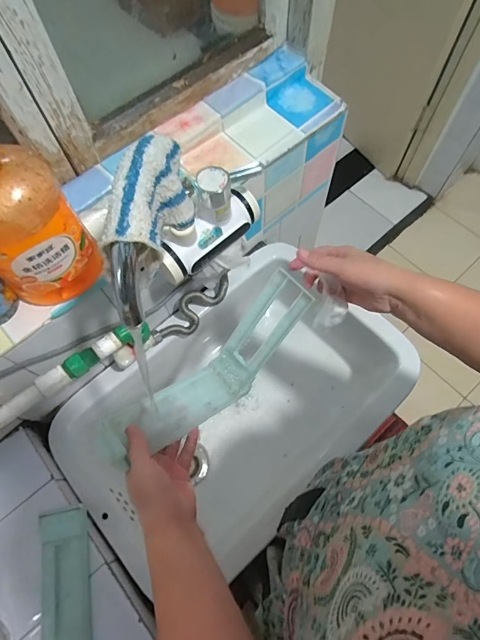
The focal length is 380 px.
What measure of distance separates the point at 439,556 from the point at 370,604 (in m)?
0.053

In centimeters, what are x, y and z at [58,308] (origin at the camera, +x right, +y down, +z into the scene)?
(-24.8, -1.6, 51.7)

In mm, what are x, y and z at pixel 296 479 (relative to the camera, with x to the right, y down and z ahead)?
(116, 330, 784)

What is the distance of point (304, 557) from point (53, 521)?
40.5 cm

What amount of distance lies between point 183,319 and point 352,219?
3.837 ft

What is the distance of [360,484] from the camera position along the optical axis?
33.6cm

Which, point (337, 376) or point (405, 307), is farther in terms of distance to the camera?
point (337, 376)

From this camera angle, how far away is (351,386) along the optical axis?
33.45 inches

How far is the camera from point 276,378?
853 millimetres

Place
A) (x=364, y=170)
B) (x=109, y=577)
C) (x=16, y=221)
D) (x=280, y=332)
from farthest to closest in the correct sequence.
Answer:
(x=364, y=170), (x=109, y=577), (x=280, y=332), (x=16, y=221)

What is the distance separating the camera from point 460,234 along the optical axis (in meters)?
1.650

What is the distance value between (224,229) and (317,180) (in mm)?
323

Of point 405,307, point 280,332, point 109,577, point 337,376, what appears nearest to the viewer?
point 405,307

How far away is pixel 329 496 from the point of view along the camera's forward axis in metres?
0.365

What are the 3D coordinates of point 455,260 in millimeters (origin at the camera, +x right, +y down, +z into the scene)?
(914, -254, 1605)

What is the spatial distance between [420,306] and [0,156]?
442 millimetres

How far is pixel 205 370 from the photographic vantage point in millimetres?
533

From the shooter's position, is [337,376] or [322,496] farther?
[337,376]

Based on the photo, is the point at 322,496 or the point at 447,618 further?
the point at 322,496

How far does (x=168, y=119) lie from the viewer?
1.988 feet

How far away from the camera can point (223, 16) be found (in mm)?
1740

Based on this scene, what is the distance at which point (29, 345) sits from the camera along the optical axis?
1.709 ft

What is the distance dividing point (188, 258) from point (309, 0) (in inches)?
17.83
